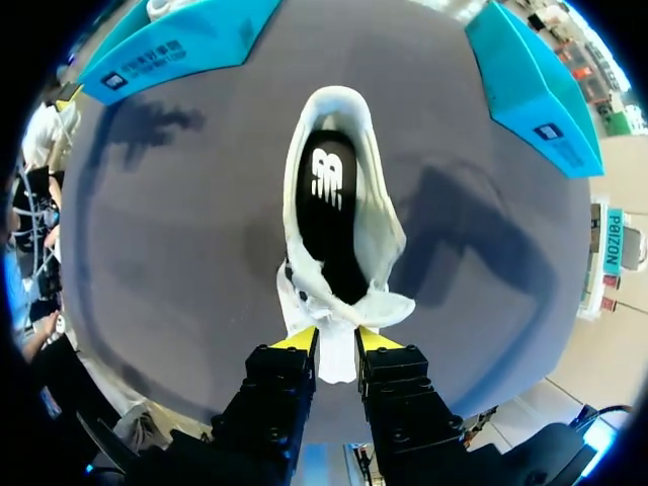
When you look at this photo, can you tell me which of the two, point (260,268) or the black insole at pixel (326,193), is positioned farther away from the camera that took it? point (260,268)
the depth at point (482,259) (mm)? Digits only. 270
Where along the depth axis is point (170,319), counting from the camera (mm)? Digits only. 231
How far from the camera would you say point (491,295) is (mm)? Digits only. 280
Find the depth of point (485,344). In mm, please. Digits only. 293
